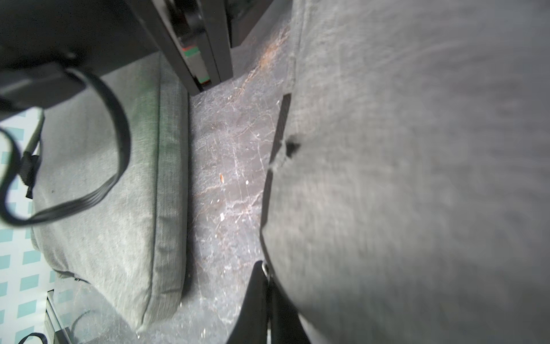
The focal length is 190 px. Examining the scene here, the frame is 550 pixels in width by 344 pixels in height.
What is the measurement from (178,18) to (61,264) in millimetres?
354

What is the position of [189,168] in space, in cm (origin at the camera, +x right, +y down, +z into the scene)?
(-6.9, 0.0, 16.2)

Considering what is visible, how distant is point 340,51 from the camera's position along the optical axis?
2.72 inches

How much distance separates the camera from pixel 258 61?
0.125 metres

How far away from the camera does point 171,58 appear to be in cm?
8.3

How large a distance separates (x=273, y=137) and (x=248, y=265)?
0.074m

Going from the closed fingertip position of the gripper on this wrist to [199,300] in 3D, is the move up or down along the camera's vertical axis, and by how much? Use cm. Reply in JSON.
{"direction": "down", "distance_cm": 4.2}

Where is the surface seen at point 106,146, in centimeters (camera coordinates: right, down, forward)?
(-13.7, -1.7, 16.1)

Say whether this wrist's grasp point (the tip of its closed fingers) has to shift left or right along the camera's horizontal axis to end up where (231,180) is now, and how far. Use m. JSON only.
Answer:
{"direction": "left", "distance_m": 0.028}

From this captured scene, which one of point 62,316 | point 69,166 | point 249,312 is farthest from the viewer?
point 62,316

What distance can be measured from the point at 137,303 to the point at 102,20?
146 mm

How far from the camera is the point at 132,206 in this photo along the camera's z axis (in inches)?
5.48

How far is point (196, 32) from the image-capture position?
7.8 centimetres

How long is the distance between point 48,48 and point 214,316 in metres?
0.154

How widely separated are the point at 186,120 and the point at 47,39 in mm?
100

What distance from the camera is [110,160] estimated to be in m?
0.157

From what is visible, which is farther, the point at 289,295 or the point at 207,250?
the point at 207,250

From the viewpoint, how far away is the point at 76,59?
0.071 m

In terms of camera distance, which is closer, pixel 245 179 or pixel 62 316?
pixel 245 179

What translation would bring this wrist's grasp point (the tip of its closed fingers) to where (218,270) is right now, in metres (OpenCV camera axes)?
(-0.037, 0.015, 0.038)

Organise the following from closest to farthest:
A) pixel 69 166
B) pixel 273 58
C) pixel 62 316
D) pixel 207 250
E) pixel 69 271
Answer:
pixel 273 58
pixel 207 250
pixel 69 166
pixel 69 271
pixel 62 316

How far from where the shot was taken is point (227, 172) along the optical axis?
0.442 feet

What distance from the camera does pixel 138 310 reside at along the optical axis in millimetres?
124

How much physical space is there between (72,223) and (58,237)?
84 millimetres

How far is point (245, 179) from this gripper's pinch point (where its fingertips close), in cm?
5.6

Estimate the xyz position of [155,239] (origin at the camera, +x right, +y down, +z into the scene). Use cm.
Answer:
(-7.9, 4.6, 13.2)

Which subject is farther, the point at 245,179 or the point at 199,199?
the point at 199,199
